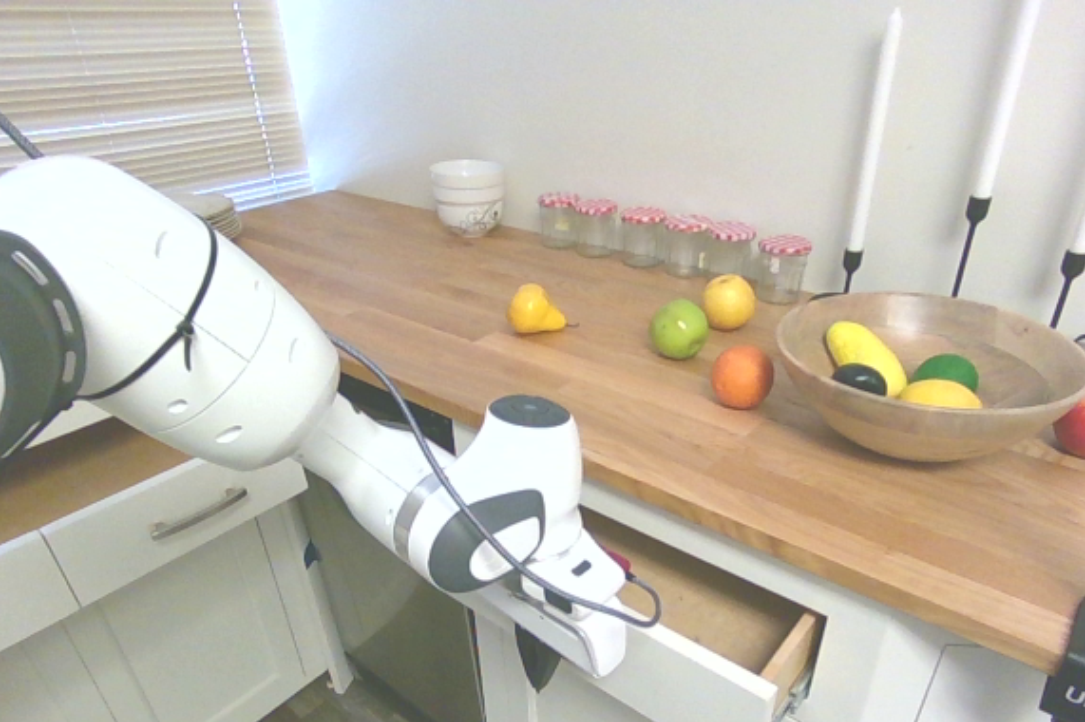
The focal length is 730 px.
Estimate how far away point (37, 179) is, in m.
0.301
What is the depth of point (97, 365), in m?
0.317
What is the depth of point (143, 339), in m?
0.322
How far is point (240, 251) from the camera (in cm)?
36.2
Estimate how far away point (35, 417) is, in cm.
26.2
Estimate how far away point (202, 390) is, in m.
0.348
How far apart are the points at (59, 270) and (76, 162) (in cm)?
5.3
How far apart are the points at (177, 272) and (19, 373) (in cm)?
9.2
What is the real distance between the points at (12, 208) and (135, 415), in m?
0.100
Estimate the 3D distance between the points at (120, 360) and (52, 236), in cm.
5.5
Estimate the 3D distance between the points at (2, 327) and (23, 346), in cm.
0.9
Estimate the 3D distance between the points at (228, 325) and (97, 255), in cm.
5.9
